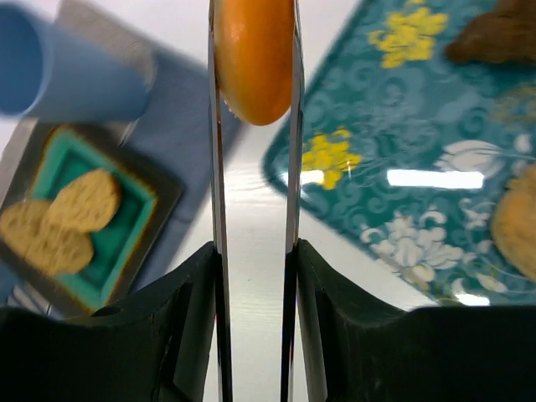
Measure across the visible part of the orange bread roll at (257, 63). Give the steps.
Actual size ≈ 3.9 cm
Endpoints: (215, 63), (291, 63)
Size in pixels = 291 − 215 = 76 px
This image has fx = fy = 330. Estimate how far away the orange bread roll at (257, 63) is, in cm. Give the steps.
Depth = focal length × actual size / size in pixels = 330 × 3.9 / 76 = 16.9 cm
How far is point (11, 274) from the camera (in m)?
0.417
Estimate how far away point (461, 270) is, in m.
0.272
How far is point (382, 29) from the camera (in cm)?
28.3
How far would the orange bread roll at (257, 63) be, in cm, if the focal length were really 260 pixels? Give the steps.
Depth = focal length × actual size / size in pixels = 260 × 3.9 / 76 = 13.3 cm
